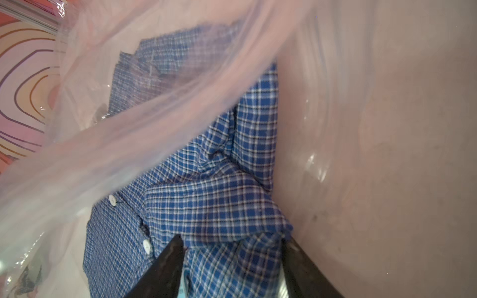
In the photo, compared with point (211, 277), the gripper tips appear higher.
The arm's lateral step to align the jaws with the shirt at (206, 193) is 1.9 cm to the left.
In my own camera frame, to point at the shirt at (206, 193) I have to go up.
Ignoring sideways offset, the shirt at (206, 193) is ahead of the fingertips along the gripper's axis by 2.5 cm.
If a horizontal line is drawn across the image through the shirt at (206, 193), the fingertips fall below it.
